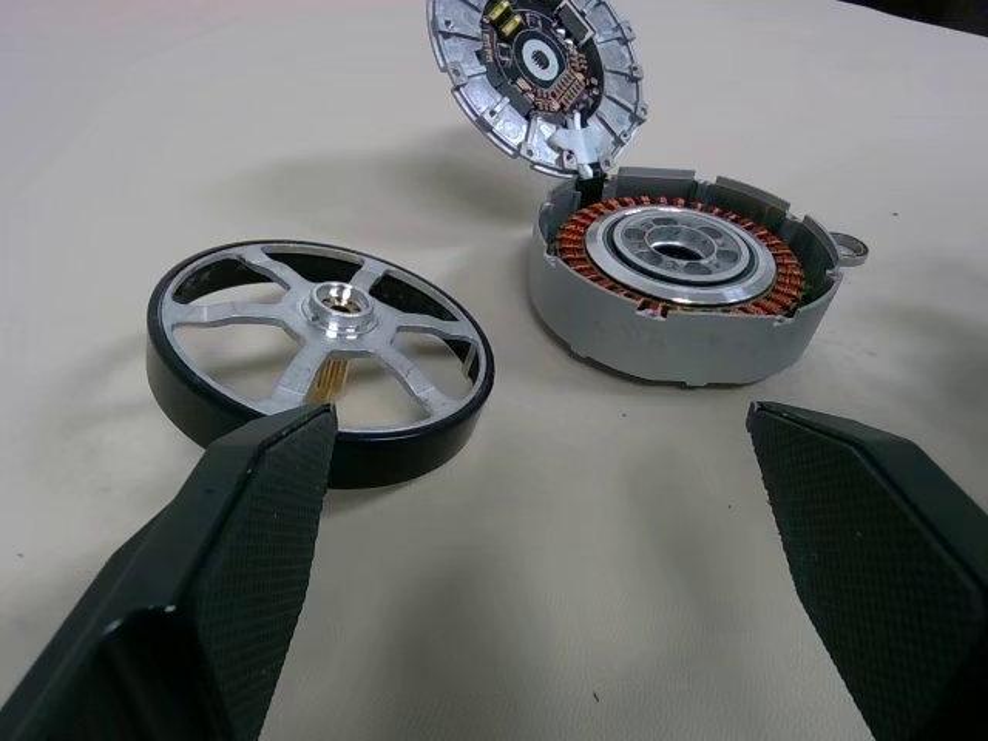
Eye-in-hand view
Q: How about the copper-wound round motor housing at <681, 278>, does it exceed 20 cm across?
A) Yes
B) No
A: B) No
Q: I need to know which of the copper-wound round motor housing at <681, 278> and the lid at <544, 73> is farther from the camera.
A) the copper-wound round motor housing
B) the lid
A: B) the lid
